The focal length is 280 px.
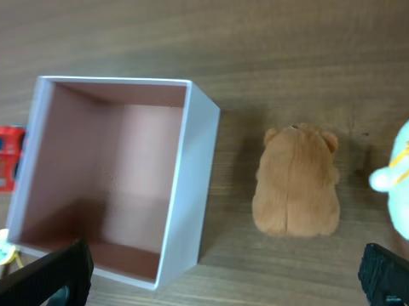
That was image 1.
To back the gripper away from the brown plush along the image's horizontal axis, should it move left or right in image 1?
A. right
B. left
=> B.
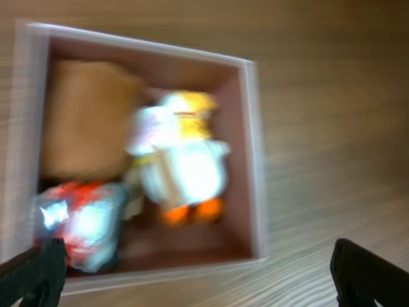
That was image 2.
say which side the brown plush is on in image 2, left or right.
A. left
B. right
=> A.
